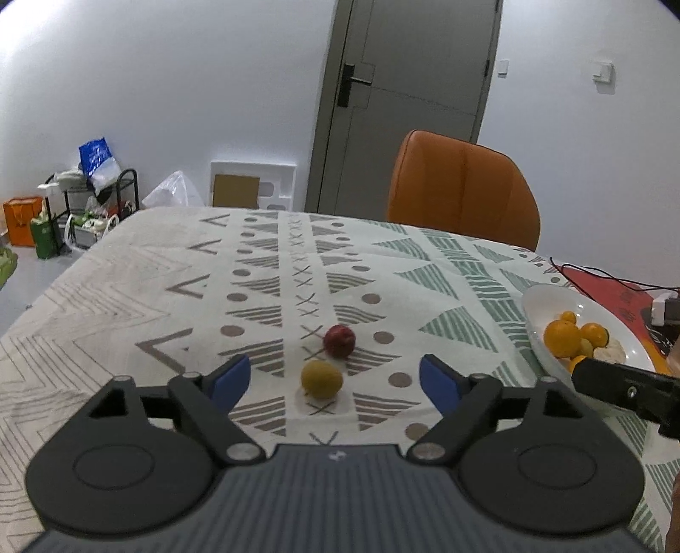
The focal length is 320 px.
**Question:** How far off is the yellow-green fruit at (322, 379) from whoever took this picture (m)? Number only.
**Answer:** 0.198

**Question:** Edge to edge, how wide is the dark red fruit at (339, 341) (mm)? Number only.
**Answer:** 24

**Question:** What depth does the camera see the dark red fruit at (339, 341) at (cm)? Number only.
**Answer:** 23.0

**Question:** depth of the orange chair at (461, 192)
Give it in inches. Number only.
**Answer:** 29.5

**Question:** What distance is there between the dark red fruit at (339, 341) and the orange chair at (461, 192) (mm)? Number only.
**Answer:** 671

